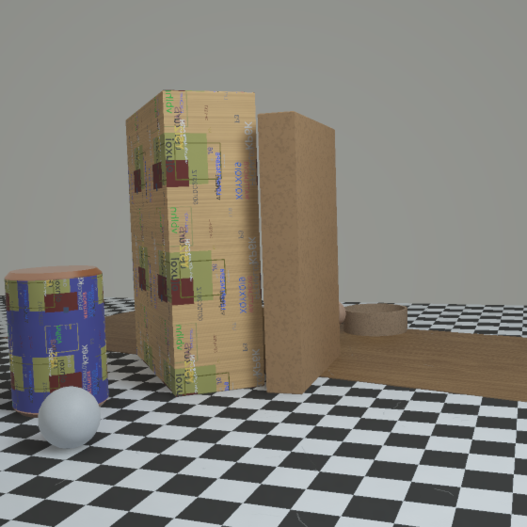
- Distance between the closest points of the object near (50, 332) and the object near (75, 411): 4.8 cm
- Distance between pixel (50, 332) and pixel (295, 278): 19.3 cm
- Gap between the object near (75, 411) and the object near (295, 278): 15.3 cm
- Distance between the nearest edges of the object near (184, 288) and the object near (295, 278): 0.8 cm
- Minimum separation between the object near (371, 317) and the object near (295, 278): 10.6 cm
